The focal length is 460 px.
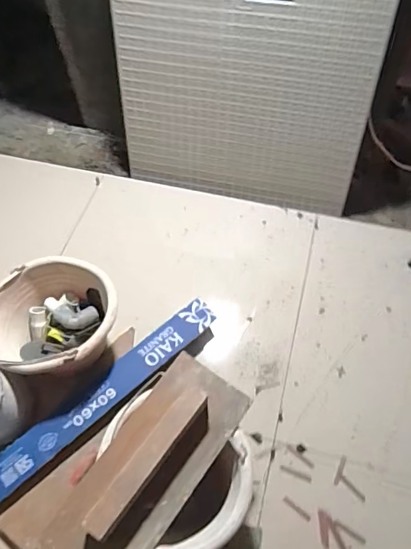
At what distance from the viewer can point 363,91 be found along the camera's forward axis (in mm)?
969

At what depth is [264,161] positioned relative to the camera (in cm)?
115.9

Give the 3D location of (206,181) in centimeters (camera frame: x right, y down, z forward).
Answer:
(0.5, -25.3, 126.5)

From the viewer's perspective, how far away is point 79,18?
1086mm

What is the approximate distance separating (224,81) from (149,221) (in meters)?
0.39

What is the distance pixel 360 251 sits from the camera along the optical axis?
110.6 cm

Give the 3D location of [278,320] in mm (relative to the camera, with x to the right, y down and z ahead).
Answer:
(166, 104, 1031)

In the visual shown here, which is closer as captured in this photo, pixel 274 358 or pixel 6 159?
pixel 274 358

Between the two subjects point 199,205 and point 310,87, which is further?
point 199,205

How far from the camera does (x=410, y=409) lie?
0.91 m

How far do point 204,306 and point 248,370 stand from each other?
0.547 feet

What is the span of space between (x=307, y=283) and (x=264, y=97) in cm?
43.8

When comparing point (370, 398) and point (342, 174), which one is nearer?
point (370, 398)

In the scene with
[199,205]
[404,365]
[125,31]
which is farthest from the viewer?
[199,205]

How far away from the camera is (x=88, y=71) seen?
1.20m

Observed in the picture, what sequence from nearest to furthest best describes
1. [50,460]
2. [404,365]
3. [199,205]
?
1. [50,460]
2. [404,365]
3. [199,205]

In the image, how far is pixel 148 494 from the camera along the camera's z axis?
27.51 inches

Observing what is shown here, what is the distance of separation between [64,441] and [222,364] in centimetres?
34.7

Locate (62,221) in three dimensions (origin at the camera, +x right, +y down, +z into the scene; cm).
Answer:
(-38.8, -14.3, 127.1)

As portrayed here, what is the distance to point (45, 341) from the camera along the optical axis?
957 mm

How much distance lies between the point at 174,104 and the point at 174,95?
0.02 meters

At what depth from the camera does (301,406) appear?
0.92m

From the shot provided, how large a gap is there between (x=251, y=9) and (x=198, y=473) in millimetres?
876
